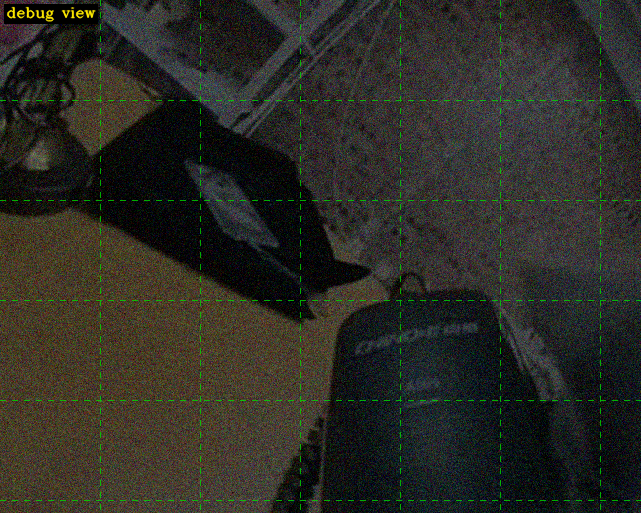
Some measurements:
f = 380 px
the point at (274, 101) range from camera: 2.13 m.
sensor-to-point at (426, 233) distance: 2.37 m.
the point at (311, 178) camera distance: 2.34 m.
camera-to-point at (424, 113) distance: 2.15 m.
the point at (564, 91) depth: 1.98 m.
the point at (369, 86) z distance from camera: 2.13 m.
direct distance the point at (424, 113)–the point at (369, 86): 0.35 m.
